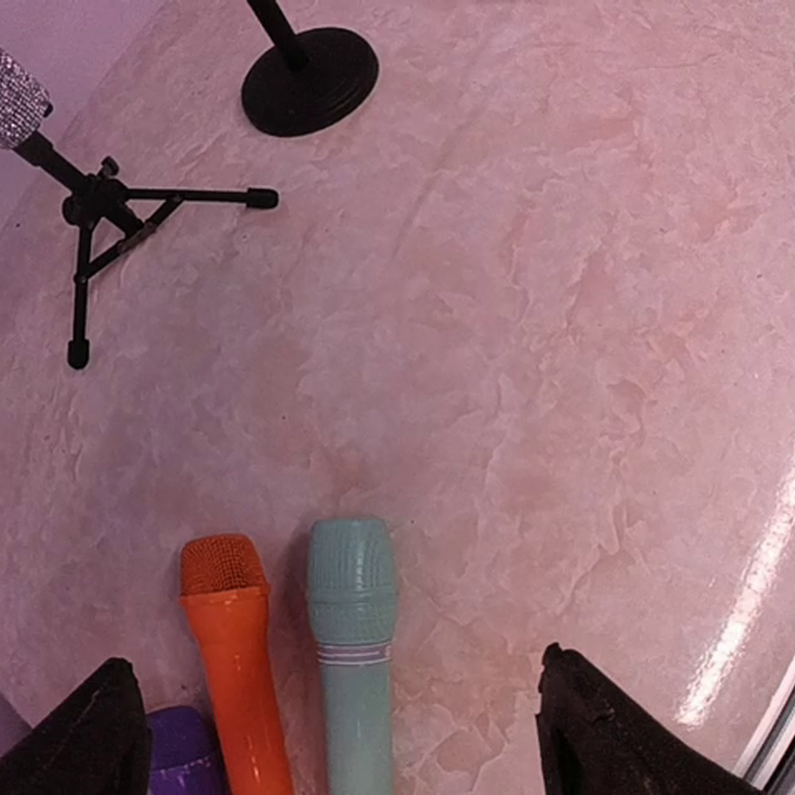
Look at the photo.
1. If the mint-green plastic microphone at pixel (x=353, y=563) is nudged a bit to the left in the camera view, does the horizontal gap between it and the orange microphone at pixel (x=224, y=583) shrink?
Yes.
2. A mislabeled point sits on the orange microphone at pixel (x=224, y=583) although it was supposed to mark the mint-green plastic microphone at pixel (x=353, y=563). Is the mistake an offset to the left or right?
Left.
